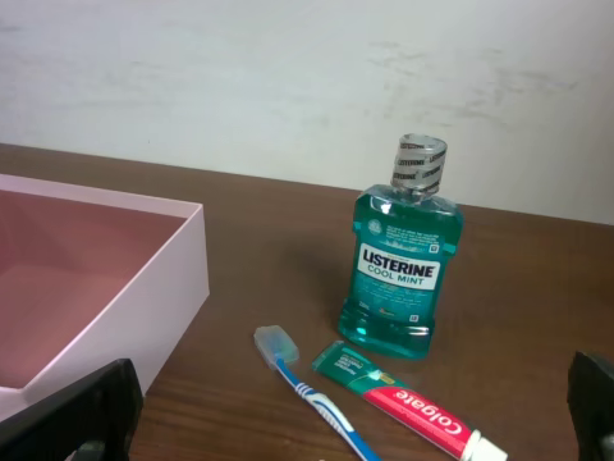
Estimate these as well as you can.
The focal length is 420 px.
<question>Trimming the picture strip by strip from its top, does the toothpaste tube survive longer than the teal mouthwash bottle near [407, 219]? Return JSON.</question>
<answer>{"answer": "yes"}</answer>
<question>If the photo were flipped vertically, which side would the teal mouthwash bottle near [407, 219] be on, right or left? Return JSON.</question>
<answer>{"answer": "right"}</answer>
